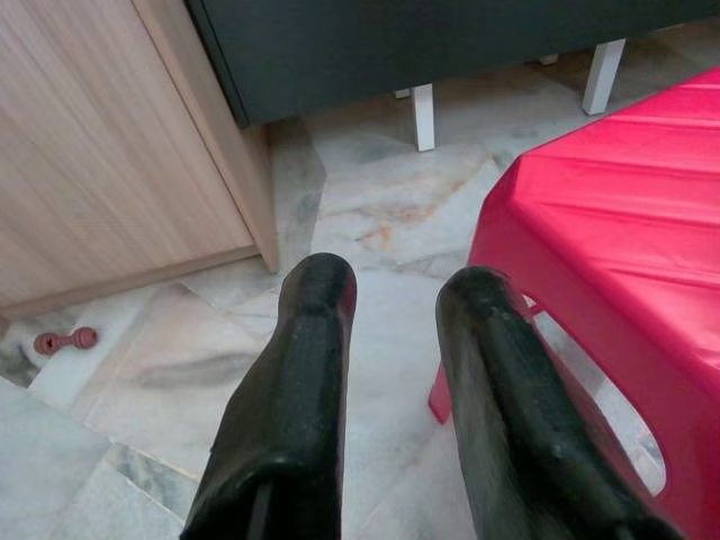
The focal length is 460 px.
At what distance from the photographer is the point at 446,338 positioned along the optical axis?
0.10m

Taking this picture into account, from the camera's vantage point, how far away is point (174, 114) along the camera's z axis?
59.4 cm

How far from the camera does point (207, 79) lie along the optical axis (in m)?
0.67

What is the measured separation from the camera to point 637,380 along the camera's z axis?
24.9 centimetres

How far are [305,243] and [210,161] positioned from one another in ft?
0.94

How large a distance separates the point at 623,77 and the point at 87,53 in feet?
3.58

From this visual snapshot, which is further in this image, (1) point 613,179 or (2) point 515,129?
(2) point 515,129

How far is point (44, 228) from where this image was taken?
693 mm

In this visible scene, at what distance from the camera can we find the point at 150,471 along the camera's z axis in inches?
26.27

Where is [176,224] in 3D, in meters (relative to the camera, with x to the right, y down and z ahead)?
(-0.300, -0.067, 0.733)

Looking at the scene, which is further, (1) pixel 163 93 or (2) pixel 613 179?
(1) pixel 163 93

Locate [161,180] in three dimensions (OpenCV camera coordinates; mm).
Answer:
(-294, -124, 665)

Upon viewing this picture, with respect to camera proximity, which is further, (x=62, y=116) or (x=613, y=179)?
(x=62, y=116)

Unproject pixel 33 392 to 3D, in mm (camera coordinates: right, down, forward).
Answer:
(-564, 216, 780)

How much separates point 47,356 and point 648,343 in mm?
935

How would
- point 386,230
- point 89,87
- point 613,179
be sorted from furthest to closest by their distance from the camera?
point 386,230 → point 89,87 → point 613,179

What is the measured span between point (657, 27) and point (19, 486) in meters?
1.29

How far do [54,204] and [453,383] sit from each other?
746mm

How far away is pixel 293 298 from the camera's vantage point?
88mm

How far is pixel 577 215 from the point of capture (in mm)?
286

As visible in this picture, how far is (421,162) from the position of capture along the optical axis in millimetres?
996

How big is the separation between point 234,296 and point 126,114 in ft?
1.20

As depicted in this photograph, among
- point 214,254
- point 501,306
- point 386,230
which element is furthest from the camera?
point 386,230
